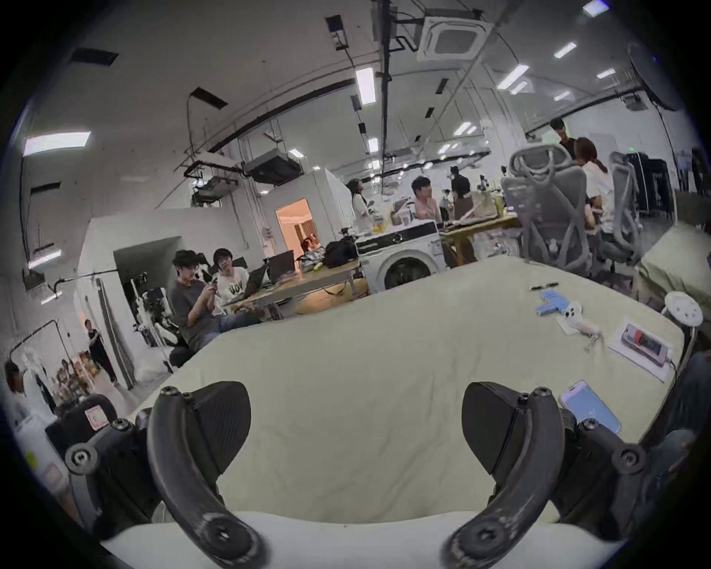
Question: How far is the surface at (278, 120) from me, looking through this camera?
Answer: Approximately 481 cm

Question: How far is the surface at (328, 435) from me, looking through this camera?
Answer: Approximately 37 cm

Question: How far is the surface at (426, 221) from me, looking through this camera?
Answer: Approximately 138 cm

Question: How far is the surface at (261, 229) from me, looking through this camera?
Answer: Approximately 595 cm

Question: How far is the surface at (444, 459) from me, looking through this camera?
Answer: Approximately 25 cm

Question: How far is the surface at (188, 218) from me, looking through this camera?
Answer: Approximately 411 cm

